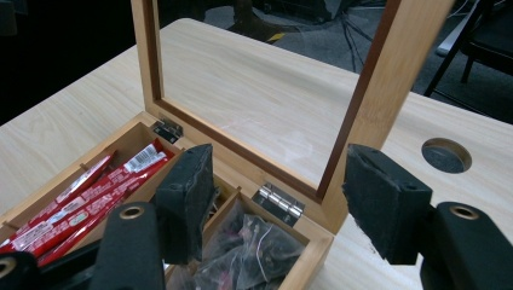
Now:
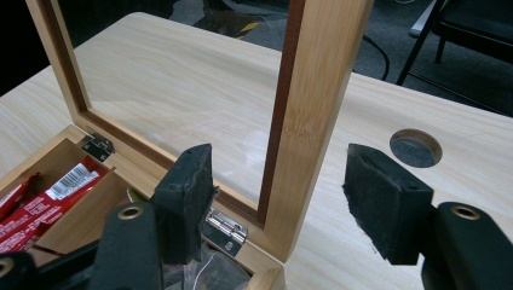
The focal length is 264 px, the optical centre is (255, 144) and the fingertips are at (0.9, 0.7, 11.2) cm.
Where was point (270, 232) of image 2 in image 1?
[326, 207]
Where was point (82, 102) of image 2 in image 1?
[158, 91]
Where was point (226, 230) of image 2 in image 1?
[285, 205]
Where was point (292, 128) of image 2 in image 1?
[365, 116]
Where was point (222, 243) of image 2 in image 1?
[280, 216]
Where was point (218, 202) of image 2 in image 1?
[280, 181]
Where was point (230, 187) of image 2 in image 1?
[292, 169]
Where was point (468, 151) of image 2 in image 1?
[497, 162]
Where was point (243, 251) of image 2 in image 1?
[300, 223]
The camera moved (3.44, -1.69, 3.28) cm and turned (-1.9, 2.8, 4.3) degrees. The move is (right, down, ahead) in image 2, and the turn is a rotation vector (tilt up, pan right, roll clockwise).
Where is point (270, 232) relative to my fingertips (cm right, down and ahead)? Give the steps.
Match in image 1: (326, 207)
Lens distortion: small
Corrected for the turn = (326, 207) rotated by (1.9, -2.8, -4.3) degrees = (316, 192)
Parallax in x = 316 − 270 = 46 px
Pixels from centre = 316 − 255 = 61 px
Depth = (focal length × move right − pixels from centre × move ahead) / parallax = (264 × 3.44 − 61 × 3.28) / 46 = (908.16 − 200.08) / 46 = 708.08 / 46 = 15.4 cm
Right of the camera = (x − centre x) × depth / focal length = (270 − 255) × 15.4 / 264 = 0.9 cm
Down from the camera = (y − centre y) × depth / focal length = (232 − 144) × 15.4 / 264 = 5.1 cm
Offset = (right, down, depth) − fingertips = (0.9, 5.1, 15.4) − (0.9, 0.7, 11.2) = (0.0, 4.4, 4.2) cm
Would the fingertips close on that exact spot? no
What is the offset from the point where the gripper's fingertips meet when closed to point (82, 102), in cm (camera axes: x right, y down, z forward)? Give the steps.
Match in image 1: (158, 91)
Lens distortion: small
Corrected for the turn = (158, 91) rotated by (1.9, -2.8, -4.3) degrees = (138, 89)
Parallax in x = 138 − 82 = 56 px
Pixels from centre = 138 − 255 = -117 px
Depth = (focal length × move right − pixels from centre × move ahead) / parallax = (264 × 3.44 − (-117) × 3.28) / 56 = (908.16 − (-383.76)) / 56 = 1291.92 / 56 = 23.1 cm
Right of the camera ≈ -15.3 cm
Down from the camera ≈ -3.8 cm
Offset = (right, down, depth) − fingertips = (-15.3, -3.8, 23.1) − (0.9, 0.7, 11.2) = (-16.2, -4.5, 11.9) cm
Would the fingertips close on that exact spot? no
